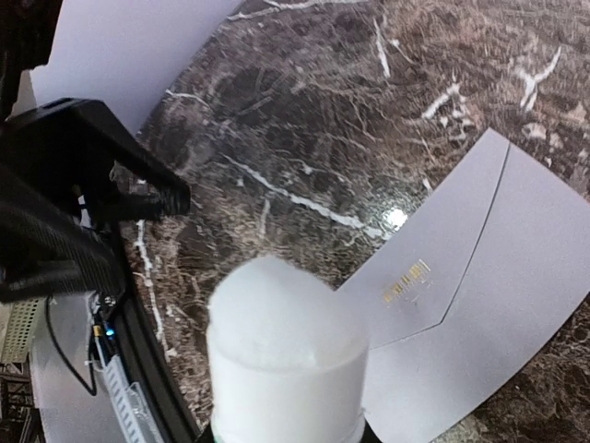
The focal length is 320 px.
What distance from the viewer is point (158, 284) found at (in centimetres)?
31.0

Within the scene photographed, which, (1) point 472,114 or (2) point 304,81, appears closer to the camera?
(1) point 472,114

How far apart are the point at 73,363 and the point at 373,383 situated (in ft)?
1.538

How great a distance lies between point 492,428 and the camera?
116 mm

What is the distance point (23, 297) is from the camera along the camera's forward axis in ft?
0.324

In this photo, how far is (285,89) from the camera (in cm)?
29.2

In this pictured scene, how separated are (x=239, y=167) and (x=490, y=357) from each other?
252mm

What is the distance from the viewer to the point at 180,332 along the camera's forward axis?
268 millimetres

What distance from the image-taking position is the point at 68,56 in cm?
36.9

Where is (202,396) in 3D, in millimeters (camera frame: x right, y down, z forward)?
(-70, 145, 230)

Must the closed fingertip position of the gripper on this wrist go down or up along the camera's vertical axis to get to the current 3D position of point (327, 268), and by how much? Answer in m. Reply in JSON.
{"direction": "up", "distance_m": 0.022}

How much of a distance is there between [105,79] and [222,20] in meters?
0.220

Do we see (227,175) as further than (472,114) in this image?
Yes

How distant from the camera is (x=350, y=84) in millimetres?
246

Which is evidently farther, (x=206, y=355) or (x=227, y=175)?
(x=227, y=175)

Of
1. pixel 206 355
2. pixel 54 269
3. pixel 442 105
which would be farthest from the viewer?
pixel 206 355

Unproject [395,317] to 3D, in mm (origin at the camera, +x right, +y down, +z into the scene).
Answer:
(63, 55, 170)

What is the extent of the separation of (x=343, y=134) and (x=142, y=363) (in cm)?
29.6

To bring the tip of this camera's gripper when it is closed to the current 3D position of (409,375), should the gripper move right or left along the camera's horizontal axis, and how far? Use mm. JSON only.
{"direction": "right", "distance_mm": 68}

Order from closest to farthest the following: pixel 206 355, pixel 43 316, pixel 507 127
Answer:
pixel 507 127, pixel 206 355, pixel 43 316

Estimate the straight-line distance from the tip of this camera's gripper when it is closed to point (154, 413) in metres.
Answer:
0.045

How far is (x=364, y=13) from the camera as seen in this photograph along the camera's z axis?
26.7cm

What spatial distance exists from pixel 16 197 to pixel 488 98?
0.851 feet

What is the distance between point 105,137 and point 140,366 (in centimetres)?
25.7

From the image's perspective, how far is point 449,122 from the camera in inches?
7.33

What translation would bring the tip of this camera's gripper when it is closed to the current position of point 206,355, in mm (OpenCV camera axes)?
(-68, 60, 149)

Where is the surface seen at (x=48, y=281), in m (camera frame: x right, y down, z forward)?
(-0.095, 0.024, 0.100)
